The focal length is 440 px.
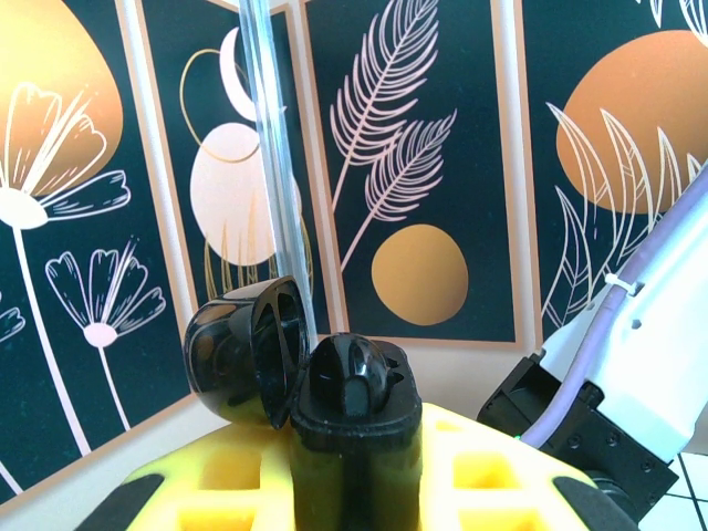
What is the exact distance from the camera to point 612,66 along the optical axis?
57.5 centimetres

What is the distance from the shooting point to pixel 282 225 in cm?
85.1

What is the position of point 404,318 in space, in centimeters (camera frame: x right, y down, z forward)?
(9.5, 9.1, 79.7)

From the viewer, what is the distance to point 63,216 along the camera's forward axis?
1.669 ft

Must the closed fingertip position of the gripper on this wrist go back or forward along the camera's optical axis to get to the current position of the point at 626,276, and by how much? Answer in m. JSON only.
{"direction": "forward", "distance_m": 0.120}

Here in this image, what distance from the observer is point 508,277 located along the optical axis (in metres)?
0.70

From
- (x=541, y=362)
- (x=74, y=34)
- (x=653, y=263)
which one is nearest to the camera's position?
(x=653, y=263)

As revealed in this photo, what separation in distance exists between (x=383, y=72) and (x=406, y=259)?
1.036 feet

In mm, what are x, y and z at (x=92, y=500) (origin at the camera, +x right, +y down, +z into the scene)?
(-314, 282, 524)

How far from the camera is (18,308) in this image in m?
0.47

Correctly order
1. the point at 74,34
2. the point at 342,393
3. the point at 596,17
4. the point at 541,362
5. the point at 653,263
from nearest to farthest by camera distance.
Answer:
the point at 342,393, the point at 653,263, the point at 541,362, the point at 74,34, the point at 596,17

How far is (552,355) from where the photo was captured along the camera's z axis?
23.6cm

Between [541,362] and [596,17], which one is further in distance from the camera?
[596,17]

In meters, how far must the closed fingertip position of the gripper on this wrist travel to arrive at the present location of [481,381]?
0.70

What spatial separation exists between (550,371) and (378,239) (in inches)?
22.40

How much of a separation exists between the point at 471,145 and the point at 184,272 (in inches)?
19.04

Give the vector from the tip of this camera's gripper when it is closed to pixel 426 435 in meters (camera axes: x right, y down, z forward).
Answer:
(0.012, -0.004, -0.016)

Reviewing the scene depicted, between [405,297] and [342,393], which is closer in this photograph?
[342,393]

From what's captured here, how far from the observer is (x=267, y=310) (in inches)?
3.14

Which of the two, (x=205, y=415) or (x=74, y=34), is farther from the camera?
(x=205, y=415)

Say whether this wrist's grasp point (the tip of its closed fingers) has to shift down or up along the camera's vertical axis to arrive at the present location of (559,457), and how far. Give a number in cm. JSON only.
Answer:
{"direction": "down", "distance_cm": 5.2}

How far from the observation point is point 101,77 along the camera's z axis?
55.3 centimetres

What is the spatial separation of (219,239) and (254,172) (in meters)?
0.16

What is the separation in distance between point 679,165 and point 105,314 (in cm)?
76.3

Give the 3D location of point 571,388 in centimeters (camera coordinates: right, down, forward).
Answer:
(10.3, 5.7, 20.4)

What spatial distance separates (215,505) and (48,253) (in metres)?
0.54

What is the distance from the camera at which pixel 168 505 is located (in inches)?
2.39
